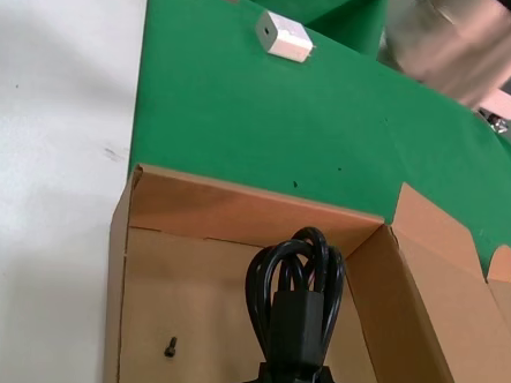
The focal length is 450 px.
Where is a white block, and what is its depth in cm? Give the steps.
Position in the image: (284, 38)
Opposite edges: (256, 27), (311, 48)
Span in pixels = sqrt((311 - 256)**2 + (48 - 27)**2) = 59 px
Actual span ~ 6.7 cm
Depth = focal length * actual span / span in pixels = 450 * 6.7 / 59 = 51.1 cm
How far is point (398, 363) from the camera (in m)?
0.30
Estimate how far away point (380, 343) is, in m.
0.31
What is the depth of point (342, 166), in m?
0.45
